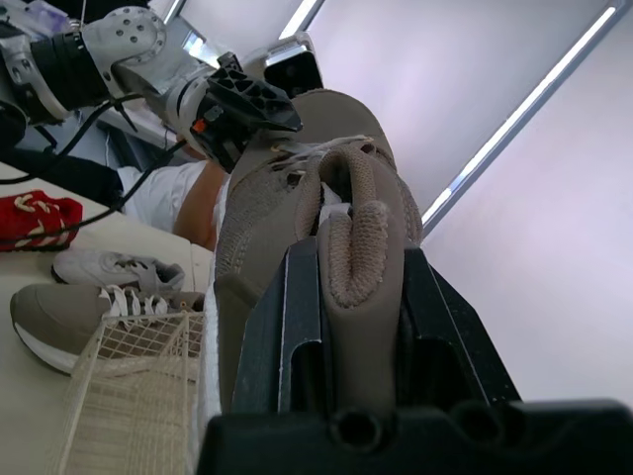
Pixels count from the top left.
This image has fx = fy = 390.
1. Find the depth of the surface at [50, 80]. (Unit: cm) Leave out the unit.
29.3
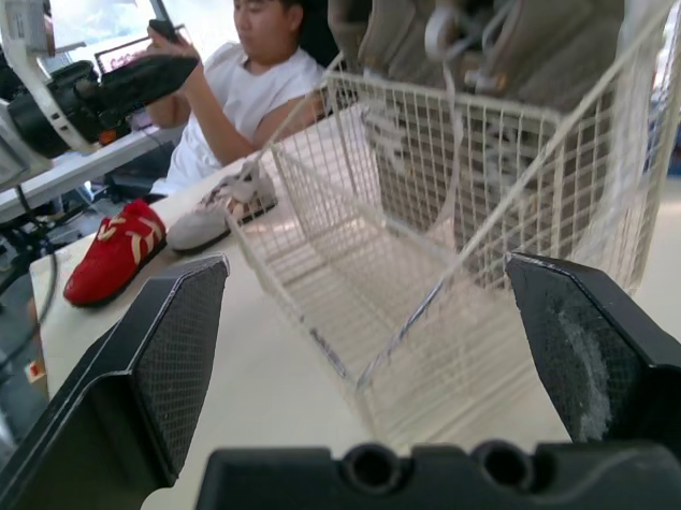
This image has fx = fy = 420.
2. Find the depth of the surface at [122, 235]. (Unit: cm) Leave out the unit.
52.2
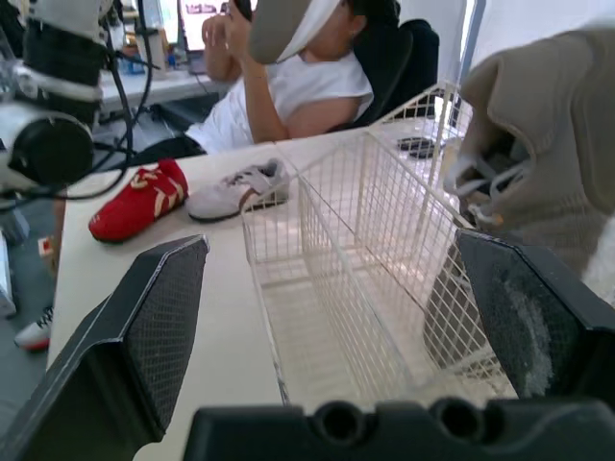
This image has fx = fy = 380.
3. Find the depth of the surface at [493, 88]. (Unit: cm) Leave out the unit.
19.5
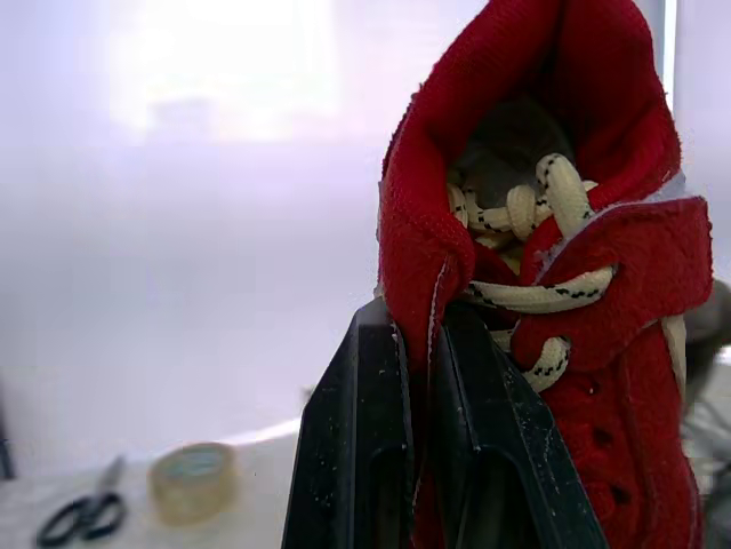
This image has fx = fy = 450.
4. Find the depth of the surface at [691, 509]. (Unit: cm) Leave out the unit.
9.0
